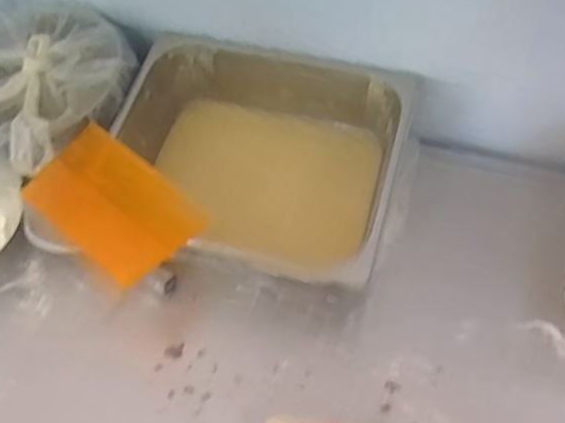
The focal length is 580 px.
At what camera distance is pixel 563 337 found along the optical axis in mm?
622

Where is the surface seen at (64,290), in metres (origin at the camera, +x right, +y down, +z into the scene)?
(-0.257, 0.093, 0.688)

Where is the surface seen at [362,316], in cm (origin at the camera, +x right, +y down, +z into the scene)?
(8.9, 11.7, 64.8)

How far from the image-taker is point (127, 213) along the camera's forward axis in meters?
0.668

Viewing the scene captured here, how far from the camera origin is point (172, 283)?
659mm

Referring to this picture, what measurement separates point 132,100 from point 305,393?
0.386 meters

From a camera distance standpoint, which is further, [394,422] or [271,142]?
[271,142]

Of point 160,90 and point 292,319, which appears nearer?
point 292,319

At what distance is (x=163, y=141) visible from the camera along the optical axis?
0.742 metres

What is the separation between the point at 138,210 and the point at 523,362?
0.449m

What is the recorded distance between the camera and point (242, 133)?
711mm

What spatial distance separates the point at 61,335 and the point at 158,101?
0.296 meters

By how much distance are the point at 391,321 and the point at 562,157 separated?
30.4cm

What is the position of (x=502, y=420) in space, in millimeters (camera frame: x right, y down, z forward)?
(219, 208, 582)

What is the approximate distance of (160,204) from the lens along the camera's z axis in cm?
67.9

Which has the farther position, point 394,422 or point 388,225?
point 388,225

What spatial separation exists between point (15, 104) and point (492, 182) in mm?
579

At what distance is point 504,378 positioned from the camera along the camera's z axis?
0.602 meters

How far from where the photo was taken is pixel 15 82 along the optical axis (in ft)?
2.187

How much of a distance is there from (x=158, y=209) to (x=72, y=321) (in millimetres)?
160

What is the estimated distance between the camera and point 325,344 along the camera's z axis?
25.07 inches
